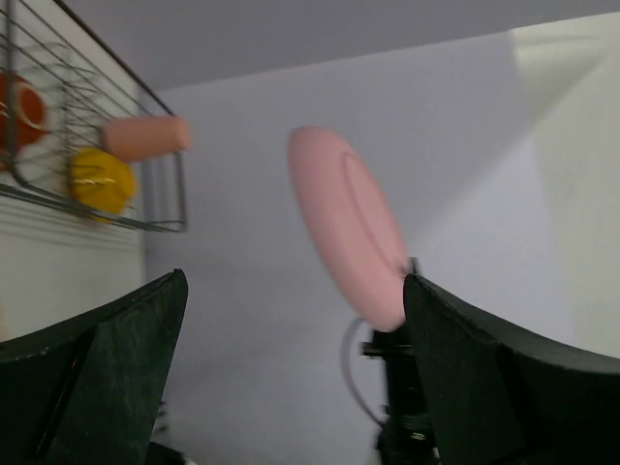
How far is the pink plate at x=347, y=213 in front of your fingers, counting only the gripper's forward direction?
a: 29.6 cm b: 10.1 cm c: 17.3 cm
b

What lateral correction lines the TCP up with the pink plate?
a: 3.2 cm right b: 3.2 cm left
a

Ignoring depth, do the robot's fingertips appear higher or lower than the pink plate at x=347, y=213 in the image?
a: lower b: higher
a

